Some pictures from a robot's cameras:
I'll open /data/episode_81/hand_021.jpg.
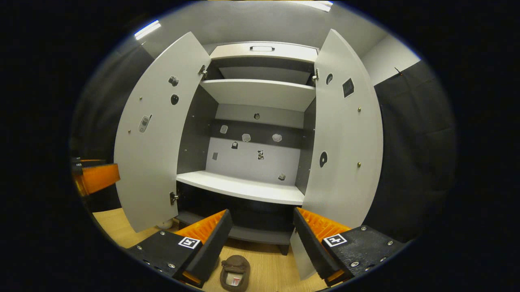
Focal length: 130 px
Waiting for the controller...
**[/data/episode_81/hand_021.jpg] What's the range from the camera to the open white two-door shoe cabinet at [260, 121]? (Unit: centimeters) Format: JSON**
{"result_cm": 70.2}

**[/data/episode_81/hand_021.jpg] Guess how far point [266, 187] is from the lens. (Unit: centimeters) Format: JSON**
{"result_cm": 53.9}

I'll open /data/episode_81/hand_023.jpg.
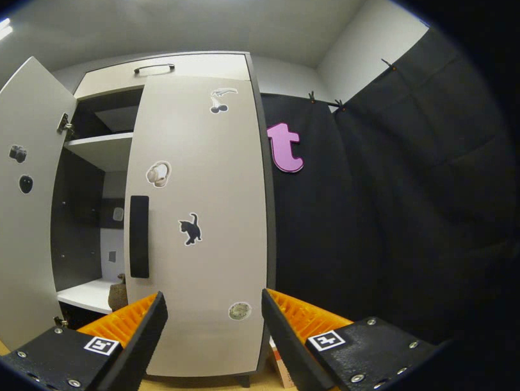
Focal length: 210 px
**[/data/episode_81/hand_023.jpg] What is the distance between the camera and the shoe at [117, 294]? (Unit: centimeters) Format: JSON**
{"result_cm": 29.6}

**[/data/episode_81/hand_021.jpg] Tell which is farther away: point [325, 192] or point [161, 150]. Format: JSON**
{"result": "point [161, 150]"}

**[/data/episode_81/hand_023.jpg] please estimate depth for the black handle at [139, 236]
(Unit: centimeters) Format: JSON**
{"result_cm": 25.1}

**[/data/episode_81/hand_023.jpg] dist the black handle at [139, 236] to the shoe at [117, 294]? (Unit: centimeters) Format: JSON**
{"result_cm": 20.3}

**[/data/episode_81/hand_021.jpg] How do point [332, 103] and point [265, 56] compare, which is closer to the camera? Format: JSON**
{"result": "point [332, 103]"}

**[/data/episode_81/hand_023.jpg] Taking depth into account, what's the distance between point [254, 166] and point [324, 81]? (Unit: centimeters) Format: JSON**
{"result_cm": 198.2}

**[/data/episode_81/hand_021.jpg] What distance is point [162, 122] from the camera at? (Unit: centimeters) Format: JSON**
{"result_cm": 30.0}

